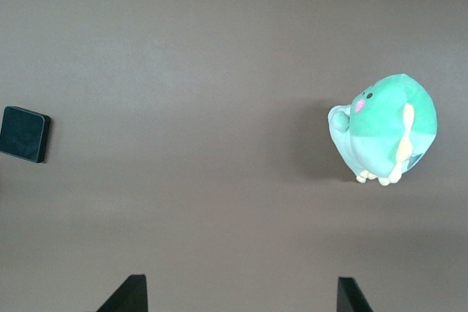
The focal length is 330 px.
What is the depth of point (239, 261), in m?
0.591
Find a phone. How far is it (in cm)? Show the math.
Pixel: (24, 133)
Edge pixels: (20, 157), (28, 110)
Size in the image = √((28 − 20)² + (157 − 110)²) = 48 px
Real size ≈ 8.5 cm
Depth = focal length × real size / size in the image = 330 × 8.5 / 48 = 58.4 cm
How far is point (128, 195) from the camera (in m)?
0.581
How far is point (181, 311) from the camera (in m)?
0.608
